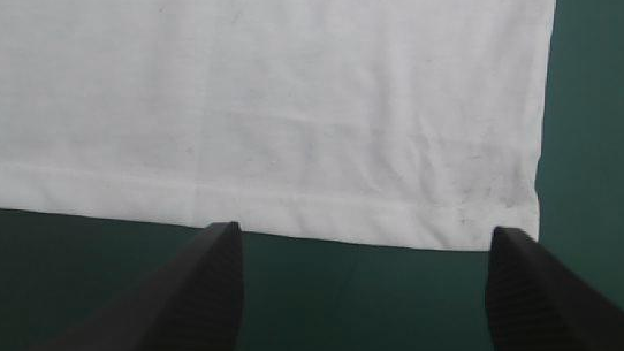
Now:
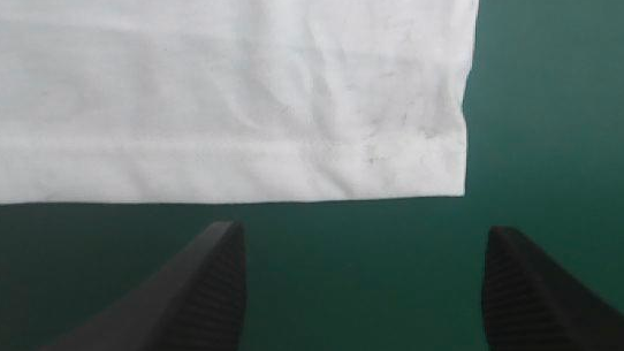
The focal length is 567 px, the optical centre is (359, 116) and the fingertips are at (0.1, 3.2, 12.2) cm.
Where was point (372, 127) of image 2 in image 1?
[464, 196]
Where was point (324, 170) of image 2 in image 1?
[427, 225]
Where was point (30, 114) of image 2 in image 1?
[239, 172]
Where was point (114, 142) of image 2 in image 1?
[287, 194]
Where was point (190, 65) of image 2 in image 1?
[339, 144]
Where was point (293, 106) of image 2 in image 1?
[405, 176]
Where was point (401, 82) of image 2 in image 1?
[485, 163]
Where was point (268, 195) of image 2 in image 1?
[386, 240]
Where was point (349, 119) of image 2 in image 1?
[446, 188]
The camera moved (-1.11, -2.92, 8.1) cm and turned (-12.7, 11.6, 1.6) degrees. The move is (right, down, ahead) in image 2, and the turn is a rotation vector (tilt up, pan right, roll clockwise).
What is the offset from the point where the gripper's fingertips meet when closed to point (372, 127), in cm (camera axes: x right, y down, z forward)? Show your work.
Match in image 1: (464, 196)
Lens distortion: small
Without the rotation = (464, 196) rotated by (12.7, -11.6, -1.6) degrees = (348, 68)
Shift in y = 68 − 127 = -59 px
Pixels from centre = 68 − 116 = -48 px
Depth = (focal length × move down − pixels from centre × move ahead) ÷ shift = (567 × (-2.92) − (-48) × 8.1) ÷ (-59) = (-1655.64 − (-388.8)) ÷ (-59) = -1266.84 ÷ (-59) = 21.5 cm
Right of the camera = (x − centre x) × depth ÷ focal length = (372 − 359) × 21.5 ÷ 567 = 0.5 cm
Down from the camera = (y − centre y) × depth ÷ focal length = (127 − 116) × 21.5 ÷ 567 = 0.4 cm
Offset = (right, down, depth) − fingertips = (0.5, 0.4, 21.5) − (0.1, 3.2, 12.2) = (0.4, -2.8, 9.3) cm
Is that point where the fingertips would close? no
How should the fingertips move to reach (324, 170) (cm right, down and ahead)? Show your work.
Match in image 1: (427, 225)
Lens distortion: small
Without the rotation = (427, 225) rotated by (12.7, -11.6, -1.6) degrees = (312, 97)
Shift in y = 97 − 170 = -73 px
Pixels from centre = 97 − 116 = -19 px
Depth = (focal length × move down − pixels from centre × move ahead) ÷ shift = (567 × (-2.92) − (-19) × 8.1) ÷ (-73) = (-1655.64 − (-153.9)) ÷ (-73) = -1501.74 ÷ (-73) = 20.6 cm
Right of the camera = (x − centre x) × depth ÷ focal length = (324 − 359) × 20.6 ÷ 567 = -1.3 cm
Down from the camera = (y − centre y) × depth ÷ focal length = (170 − 116) × 20.6 ÷ 567 = 2.0 cm
Offset = (right, down, depth) − fingertips = (-1.3, 2.0, 20.6) − (0.1, 3.2, 12.2) = (-1.4, -1.2, 8.4) cm
Is that point where the fingertips would close? no
